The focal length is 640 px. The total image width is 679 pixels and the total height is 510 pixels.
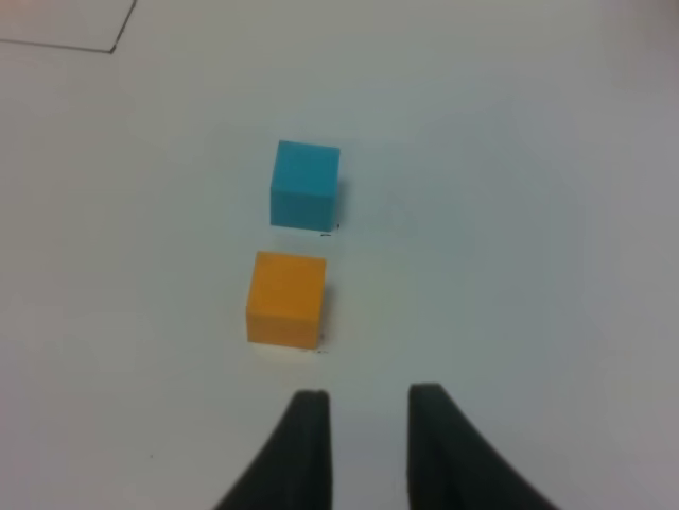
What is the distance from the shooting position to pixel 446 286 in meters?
0.405

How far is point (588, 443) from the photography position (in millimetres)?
351

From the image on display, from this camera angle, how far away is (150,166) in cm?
44.6

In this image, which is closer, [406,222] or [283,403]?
[283,403]

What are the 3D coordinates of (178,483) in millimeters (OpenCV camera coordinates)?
(-81, 114, 328)

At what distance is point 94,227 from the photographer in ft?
1.358

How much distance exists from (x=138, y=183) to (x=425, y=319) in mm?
214

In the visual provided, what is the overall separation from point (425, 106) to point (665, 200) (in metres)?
0.184

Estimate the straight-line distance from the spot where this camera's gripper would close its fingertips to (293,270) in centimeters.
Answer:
24.4

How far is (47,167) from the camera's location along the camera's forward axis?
44.0 cm

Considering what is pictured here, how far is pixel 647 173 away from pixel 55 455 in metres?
0.469

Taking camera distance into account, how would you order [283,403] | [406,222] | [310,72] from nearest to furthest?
[283,403] → [406,222] → [310,72]

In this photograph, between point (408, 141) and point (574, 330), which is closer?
point (574, 330)

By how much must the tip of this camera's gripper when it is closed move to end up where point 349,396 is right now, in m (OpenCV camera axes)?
(0.002, 0.047, 0.241)

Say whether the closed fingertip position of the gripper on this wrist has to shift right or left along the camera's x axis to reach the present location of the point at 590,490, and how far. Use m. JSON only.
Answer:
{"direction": "right", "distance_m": 0.128}

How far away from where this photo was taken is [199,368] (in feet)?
1.196

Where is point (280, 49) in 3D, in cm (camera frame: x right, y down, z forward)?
(-4.6, -17.1, 52.4)

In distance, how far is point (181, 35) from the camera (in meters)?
0.526

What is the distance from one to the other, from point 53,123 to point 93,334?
0.585ft

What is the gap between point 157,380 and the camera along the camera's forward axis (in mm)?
358

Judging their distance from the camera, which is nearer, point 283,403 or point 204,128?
point 283,403

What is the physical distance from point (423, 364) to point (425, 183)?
5.53 inches

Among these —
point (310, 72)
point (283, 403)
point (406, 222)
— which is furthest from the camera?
point (310, 72)

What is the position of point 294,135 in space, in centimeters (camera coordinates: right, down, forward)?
(-3.1, -9.1, 47.1)

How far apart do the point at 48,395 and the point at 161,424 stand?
0.064 metres

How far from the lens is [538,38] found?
551 millimetres

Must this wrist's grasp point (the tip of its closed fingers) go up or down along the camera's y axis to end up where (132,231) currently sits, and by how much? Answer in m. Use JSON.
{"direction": "up", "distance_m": 0.049}
